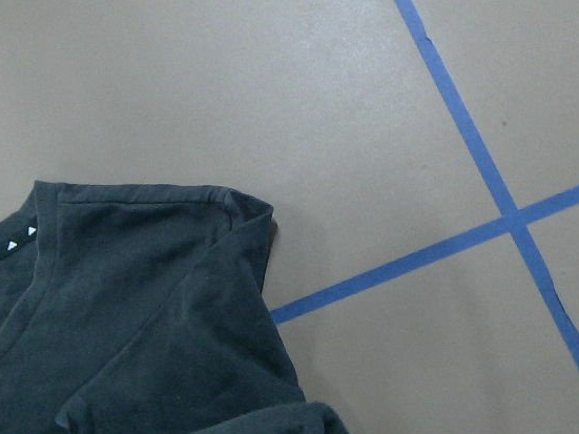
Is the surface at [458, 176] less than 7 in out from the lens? no
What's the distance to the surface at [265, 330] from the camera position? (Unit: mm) 292
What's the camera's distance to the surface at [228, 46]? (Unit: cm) 34.9
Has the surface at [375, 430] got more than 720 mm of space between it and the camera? no
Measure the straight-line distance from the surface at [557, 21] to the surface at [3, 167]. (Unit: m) 0.399
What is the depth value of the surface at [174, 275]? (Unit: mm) 325
